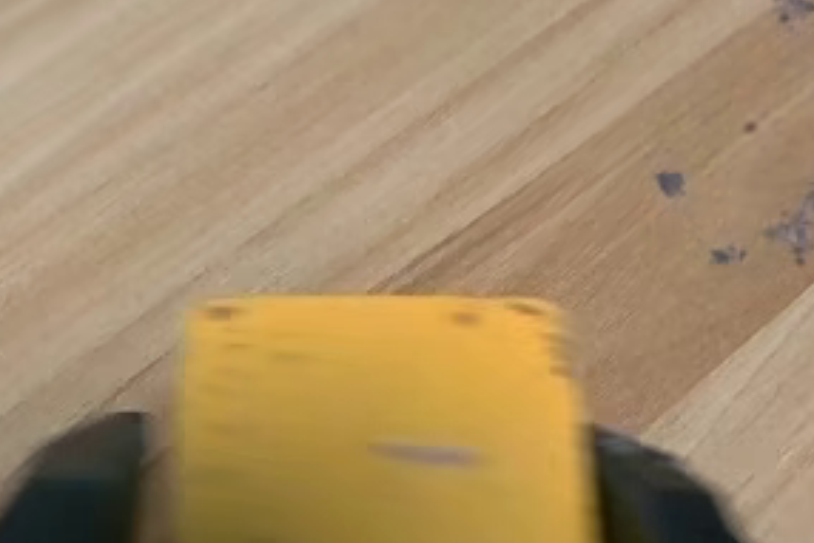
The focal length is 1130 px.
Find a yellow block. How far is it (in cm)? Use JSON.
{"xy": [385, 507], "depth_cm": 10.6}
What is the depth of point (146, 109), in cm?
17.3
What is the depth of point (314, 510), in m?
0.107
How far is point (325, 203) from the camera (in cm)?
16.4
